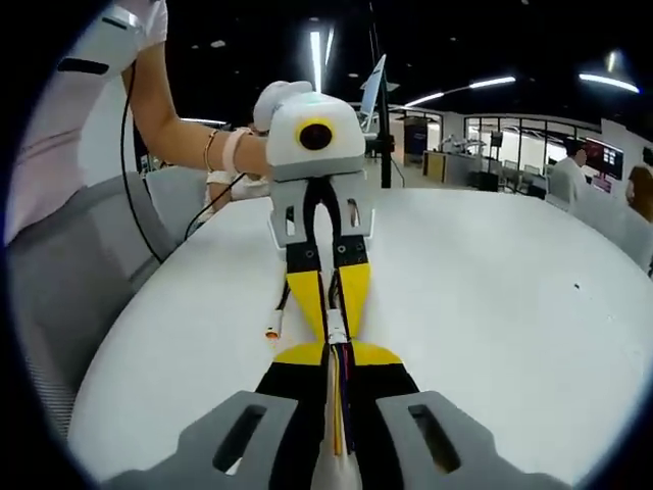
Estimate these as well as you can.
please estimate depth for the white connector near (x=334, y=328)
The white connector near (x=334, y=328) sits 13.0 centimeters from the camera.
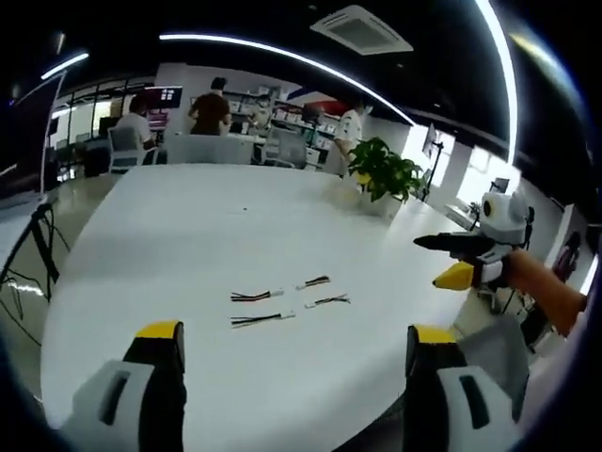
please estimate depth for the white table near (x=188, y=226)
The white table near (x=188, y=226) sits 43.5 centimeters from the camera.
